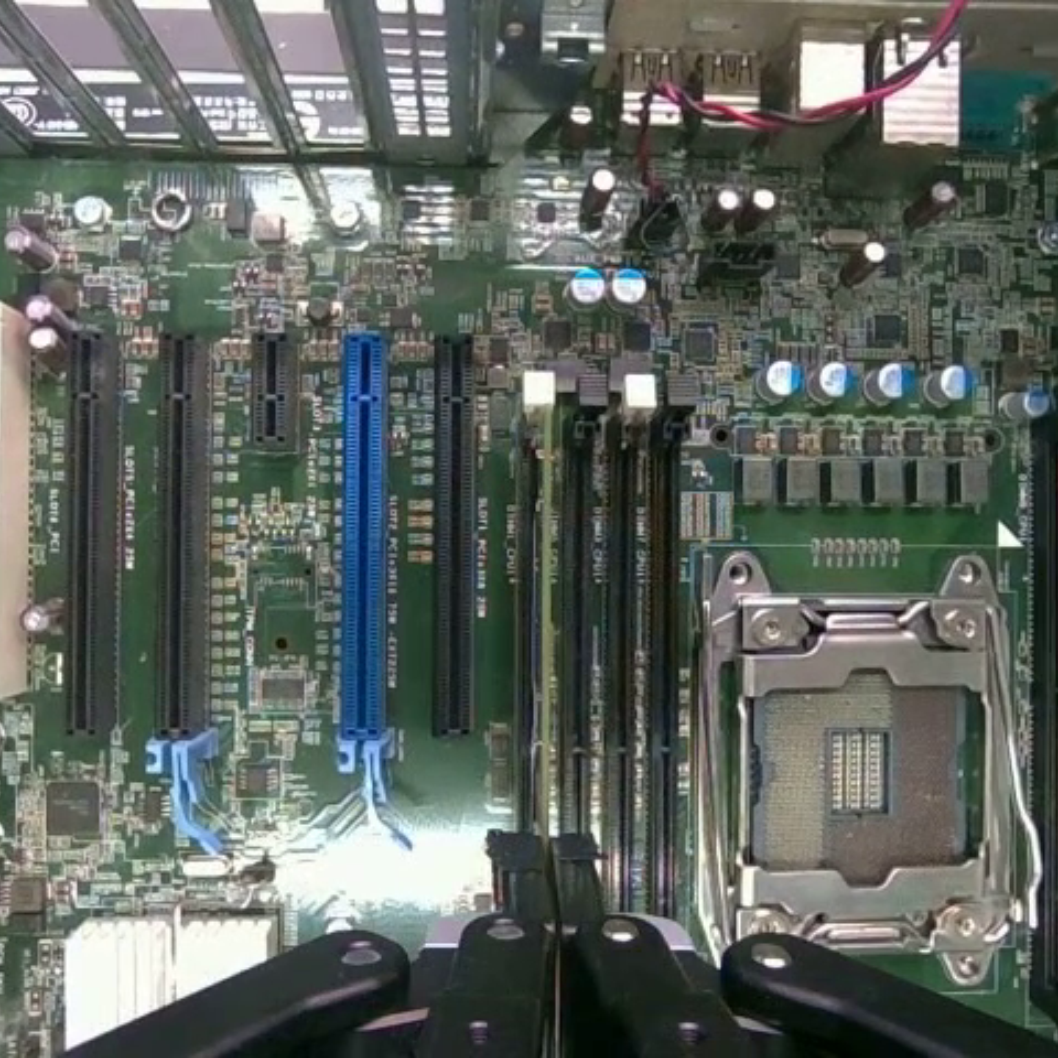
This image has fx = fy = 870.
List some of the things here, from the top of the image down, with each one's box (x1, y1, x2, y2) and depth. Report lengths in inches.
1. black expansion slot: [64, 328, 123, 736]; 7.7 in
2. black expansion slot: [251, 333, 300, 454]; 7.5 in
3. blue expansion slot: [339, 333, 388, 774]; 7.7 in
4. black expansion slot: [432, 335, 476, 736]; 7.8 in
5. black expansion slot: [159, 335, 209, 734]; 7.7 in
6. black expansion slot: [646, 373, 699, 917]; 7.6 in
7. black expansion slot: [558, 373, 608, 833]; 7.9 in
8. black expansion slot: [600, 417, 646, 913]; 7.8 in
9. black expansion slot: [514, 428, 542, 829]; 7.9 in
10. silver CPU socket: [692, 551, 1043, 985]; 8.0 in
11. silver heatsink: [64, 915, 280, 1049]; 7.4 in

